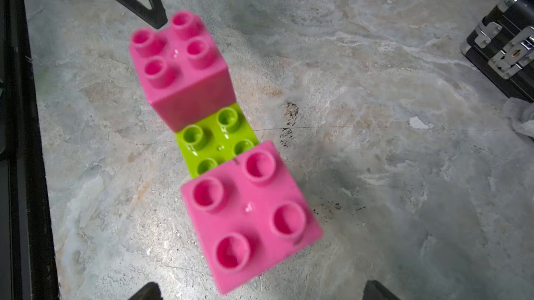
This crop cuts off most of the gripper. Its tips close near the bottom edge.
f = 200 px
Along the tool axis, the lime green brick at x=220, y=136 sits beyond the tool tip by 22 mm.
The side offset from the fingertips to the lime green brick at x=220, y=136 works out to 17 mm to the left.
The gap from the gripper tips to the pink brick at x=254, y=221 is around 54 mm.
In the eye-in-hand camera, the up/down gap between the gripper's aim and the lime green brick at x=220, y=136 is 63 mm up.
